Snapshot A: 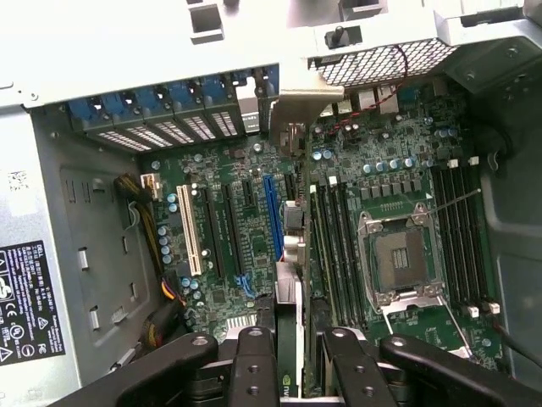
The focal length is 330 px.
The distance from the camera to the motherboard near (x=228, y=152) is 33 centimetres.
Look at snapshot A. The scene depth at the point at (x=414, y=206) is 33 centimetres.
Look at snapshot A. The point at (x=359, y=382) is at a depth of 8 centimetres.
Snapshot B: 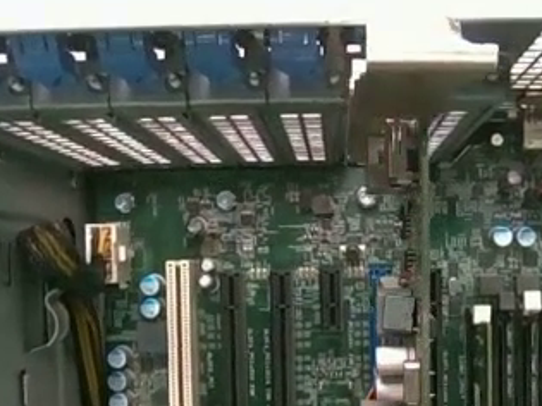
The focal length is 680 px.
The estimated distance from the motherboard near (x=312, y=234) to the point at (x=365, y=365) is 6 centimetres.
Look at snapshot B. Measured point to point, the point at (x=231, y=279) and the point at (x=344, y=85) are 12 centimetres apart.
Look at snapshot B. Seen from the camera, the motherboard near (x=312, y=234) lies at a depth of 28 centimetres.
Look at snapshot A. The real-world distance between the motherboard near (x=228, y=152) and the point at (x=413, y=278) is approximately 22 centimetres.
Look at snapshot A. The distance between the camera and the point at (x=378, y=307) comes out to 32 centimetres.
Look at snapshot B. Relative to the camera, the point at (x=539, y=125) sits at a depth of 26 centimetres.
